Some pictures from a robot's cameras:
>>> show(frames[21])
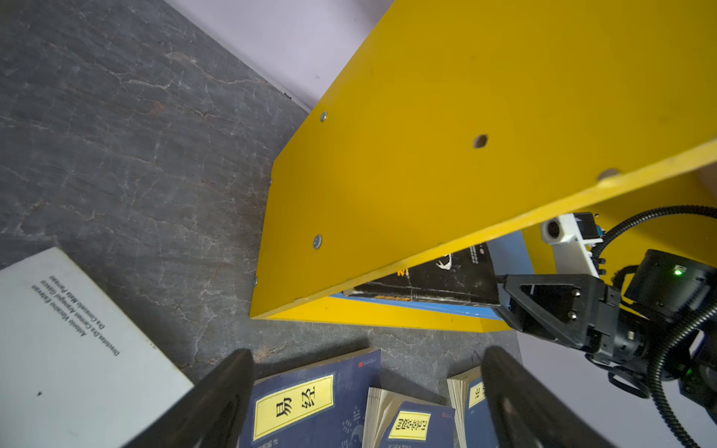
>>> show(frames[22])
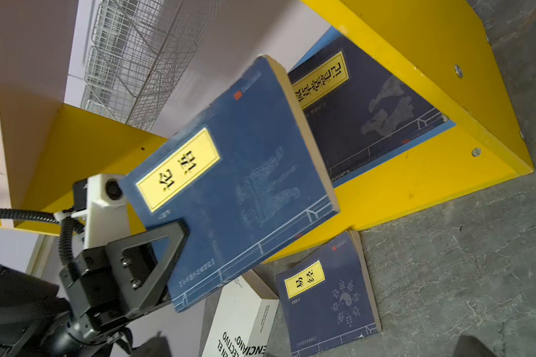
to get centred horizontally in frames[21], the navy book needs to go left.
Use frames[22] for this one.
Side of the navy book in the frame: right.
